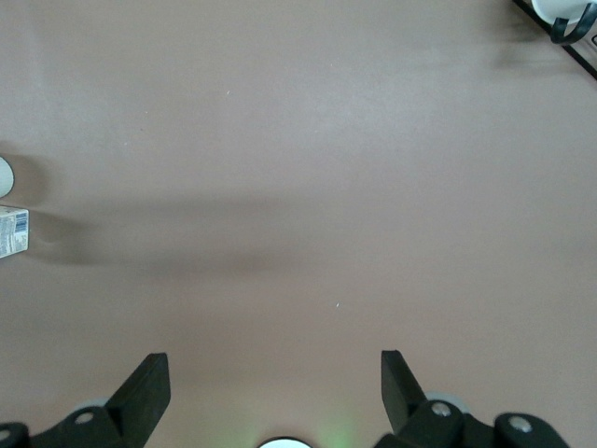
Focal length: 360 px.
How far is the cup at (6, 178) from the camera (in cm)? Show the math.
Actual span ≈ 5.4 cm
Endpoints: (6, 161), (6, 194)
Apparent span = 194 - 161 = 33 px
Depth = focal length · actual span / apparent span = 360 · 5.4 / 33 = 58.9 cm
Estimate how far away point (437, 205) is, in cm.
59.9
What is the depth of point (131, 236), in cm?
61.9
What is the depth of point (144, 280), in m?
0.64
